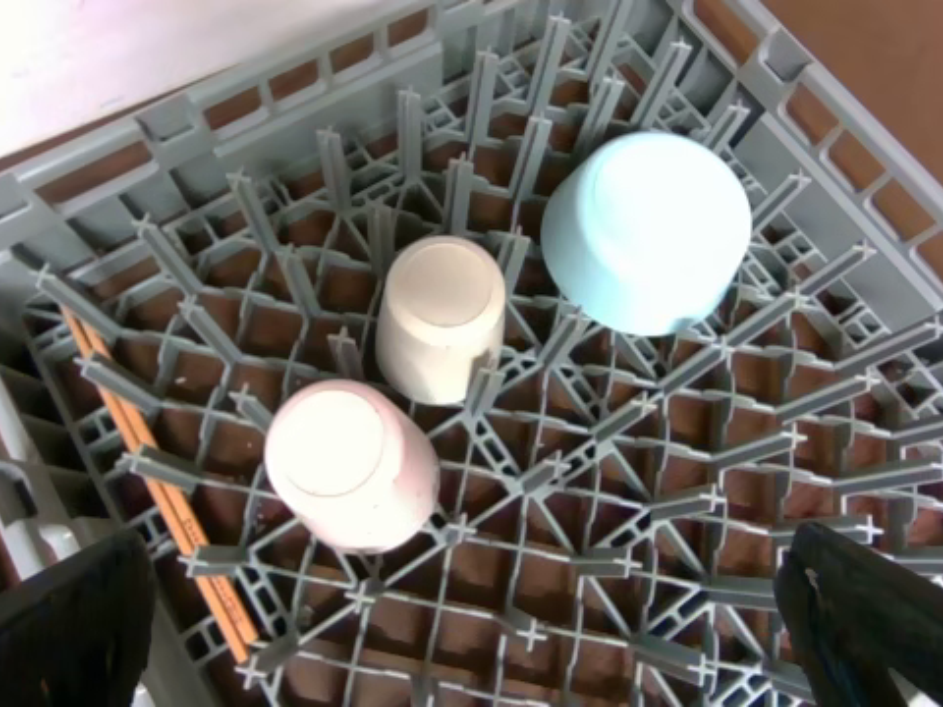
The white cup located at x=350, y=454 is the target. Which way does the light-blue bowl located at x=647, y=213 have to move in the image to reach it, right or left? left
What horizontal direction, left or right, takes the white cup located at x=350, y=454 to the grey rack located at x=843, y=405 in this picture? right
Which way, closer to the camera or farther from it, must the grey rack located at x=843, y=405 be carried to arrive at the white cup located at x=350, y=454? closer
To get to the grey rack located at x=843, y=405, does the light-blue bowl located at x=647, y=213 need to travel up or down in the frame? down
